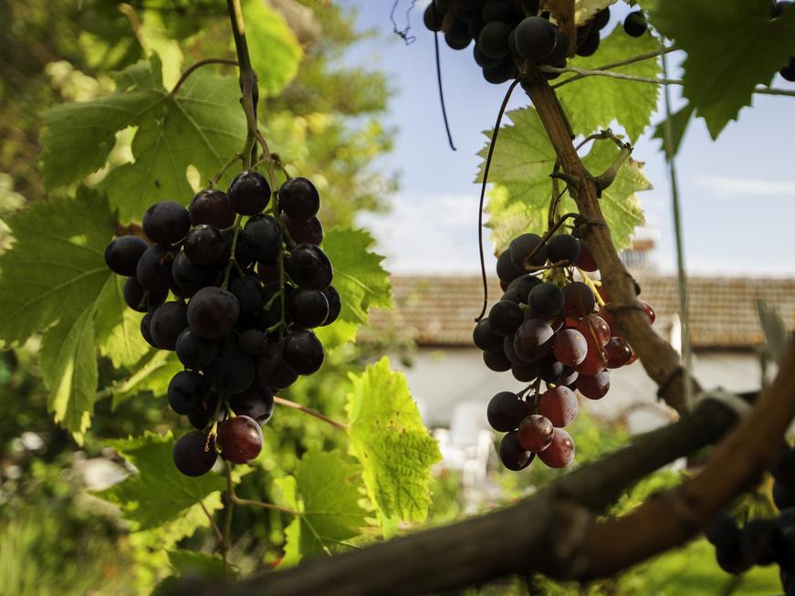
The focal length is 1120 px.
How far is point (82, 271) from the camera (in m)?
0.64
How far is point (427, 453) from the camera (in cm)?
61.4
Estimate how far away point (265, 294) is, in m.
0.52
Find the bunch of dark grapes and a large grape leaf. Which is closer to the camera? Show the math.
Bunch of dark grapes: at (230, 306), depth ≈ 49.3 cm
Large grape leaf: at (154, 141), depth ≈ 68.2 cm
Compare the depths: 49.3 < 68.2
Answer: bunch of dark grapes
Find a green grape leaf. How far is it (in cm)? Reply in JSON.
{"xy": [390, 443], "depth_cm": 62.6}
